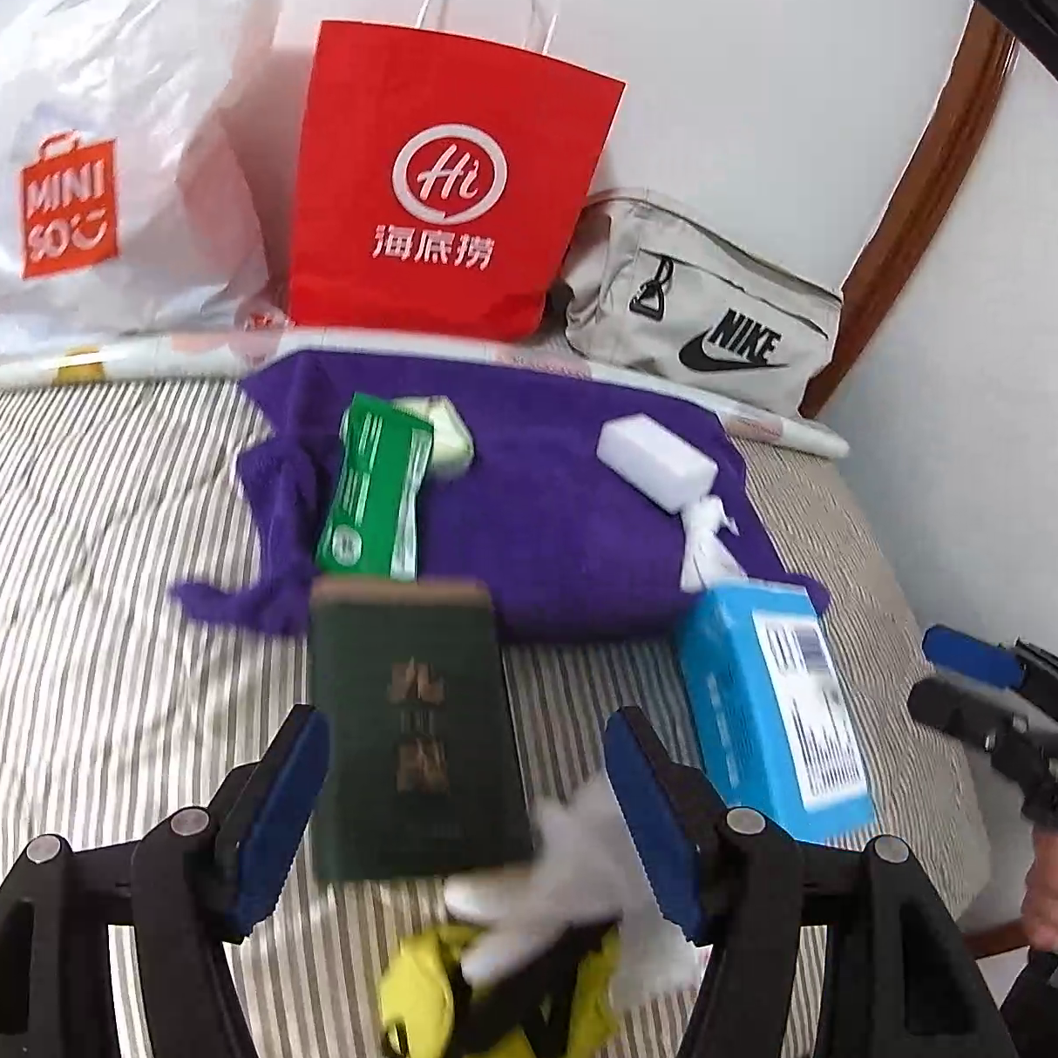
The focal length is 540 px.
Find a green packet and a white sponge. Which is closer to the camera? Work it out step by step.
Green packet: at (381, 497), depth ≈ 29.2 cm
White sponge: at (655, 462), depth ≈ 36.7 cm
Depths: 29.2 < 36.7
Answer: green packet
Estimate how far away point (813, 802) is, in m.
0.21
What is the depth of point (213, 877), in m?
0.07
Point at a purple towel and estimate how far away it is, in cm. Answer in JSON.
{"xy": [546, 540], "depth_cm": 33.3}
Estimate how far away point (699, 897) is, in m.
0.06
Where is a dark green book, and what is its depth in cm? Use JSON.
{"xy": [416, 732], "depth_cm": 18.7}
